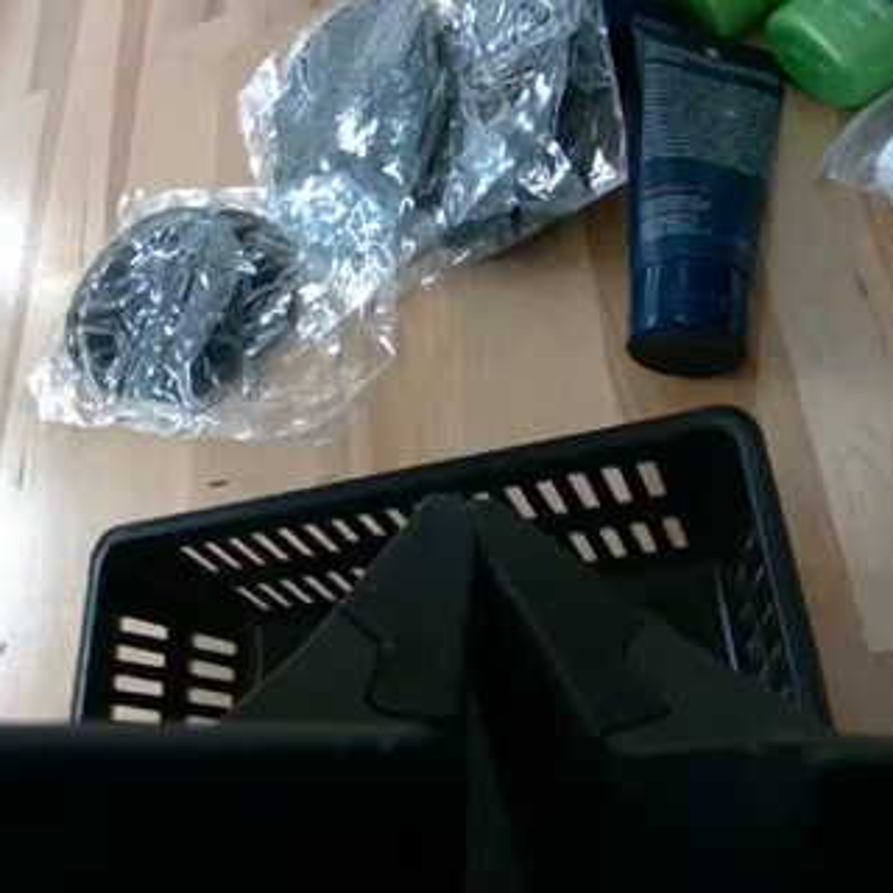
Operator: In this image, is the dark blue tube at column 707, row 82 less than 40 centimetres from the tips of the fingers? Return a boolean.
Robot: True
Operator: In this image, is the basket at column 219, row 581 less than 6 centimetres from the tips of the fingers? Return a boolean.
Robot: False
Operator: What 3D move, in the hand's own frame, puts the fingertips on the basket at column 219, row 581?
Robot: Left by 5.3 centimetres, down by 6.9 centimetres and forward by 10.7 centimetres
